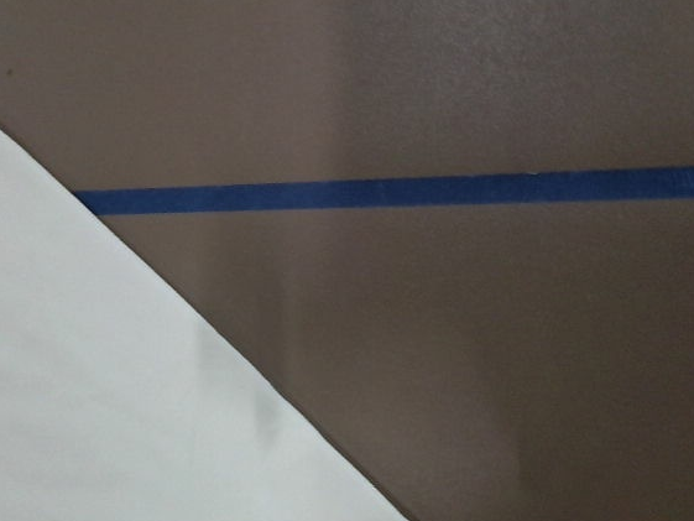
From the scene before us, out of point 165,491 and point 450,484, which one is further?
point 165,491

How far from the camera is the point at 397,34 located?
20.3 centimetres

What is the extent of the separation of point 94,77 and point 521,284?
0.603 feet

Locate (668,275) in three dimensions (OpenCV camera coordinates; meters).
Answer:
(0.101, 0.005, 0.182)

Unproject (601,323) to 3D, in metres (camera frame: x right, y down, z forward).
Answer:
(0.082, 0.020, 0.186)

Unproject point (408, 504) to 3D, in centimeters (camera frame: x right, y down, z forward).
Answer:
(2.1, 8.3, 19.7)

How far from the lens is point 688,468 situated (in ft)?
0.590

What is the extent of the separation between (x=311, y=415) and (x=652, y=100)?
6.12 inches

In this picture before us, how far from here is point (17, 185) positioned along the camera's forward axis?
232 mm

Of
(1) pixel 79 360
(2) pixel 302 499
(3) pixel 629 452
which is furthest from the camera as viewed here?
(1) pixel 79 360

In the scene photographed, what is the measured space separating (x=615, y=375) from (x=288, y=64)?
0.155 m

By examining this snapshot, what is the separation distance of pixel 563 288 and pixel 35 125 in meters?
0.215

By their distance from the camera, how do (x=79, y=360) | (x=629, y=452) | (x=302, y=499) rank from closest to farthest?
(x=629, y=452) < (x=302, y=499) < (x=79, y=360)

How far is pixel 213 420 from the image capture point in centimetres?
21.2

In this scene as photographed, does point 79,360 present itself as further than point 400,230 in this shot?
Yes

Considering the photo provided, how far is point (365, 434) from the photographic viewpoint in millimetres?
201

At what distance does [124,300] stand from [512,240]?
147 mm

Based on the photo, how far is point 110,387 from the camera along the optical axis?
0.221 m

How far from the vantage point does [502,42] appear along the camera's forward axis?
19.5cm

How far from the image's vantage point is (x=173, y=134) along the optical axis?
220 millimetres

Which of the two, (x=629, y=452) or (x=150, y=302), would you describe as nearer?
(x=629, y=452)

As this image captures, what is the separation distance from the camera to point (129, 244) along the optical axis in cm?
22.3
